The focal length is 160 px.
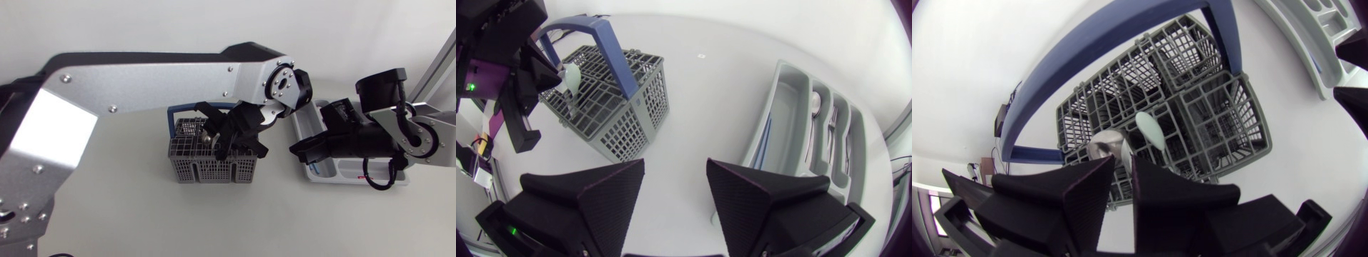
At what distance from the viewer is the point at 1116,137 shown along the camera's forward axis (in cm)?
13.0

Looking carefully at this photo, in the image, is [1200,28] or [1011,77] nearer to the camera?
[1200,28]

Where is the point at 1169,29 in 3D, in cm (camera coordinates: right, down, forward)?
(3.5, -8.7, 14.1)

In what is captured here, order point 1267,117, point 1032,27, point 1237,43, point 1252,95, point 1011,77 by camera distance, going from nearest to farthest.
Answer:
point 1237,43
point 1252,95
point 1267,117
point 1032,27
point 1011,77

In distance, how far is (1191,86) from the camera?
0.12 meters

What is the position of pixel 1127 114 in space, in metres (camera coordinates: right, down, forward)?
(-0.005, -0.001, 0.150)

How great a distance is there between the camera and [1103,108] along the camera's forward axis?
0.556ft

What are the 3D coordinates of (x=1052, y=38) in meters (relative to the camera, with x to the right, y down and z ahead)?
(-0.344, -0.330, 0.564)

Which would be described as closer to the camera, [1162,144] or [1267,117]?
[1162,144]

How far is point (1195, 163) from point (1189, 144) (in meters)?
0.02

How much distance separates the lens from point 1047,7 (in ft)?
1.40

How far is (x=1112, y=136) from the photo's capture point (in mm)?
130

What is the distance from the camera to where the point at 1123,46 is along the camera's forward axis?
1.094 ft

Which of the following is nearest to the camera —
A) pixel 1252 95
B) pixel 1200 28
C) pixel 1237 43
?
pixel 1237 43

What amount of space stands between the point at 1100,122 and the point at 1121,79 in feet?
0.16

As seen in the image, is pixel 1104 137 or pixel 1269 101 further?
pixel 1269 101

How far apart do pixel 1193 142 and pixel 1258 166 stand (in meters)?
0.15

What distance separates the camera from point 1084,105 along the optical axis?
0.611ft

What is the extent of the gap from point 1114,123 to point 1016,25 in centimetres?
62.6

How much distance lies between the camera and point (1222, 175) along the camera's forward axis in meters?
0.10

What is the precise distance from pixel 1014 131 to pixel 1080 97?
0.12 metres

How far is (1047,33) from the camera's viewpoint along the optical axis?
532 millimetres

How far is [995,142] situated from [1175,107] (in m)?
1.38
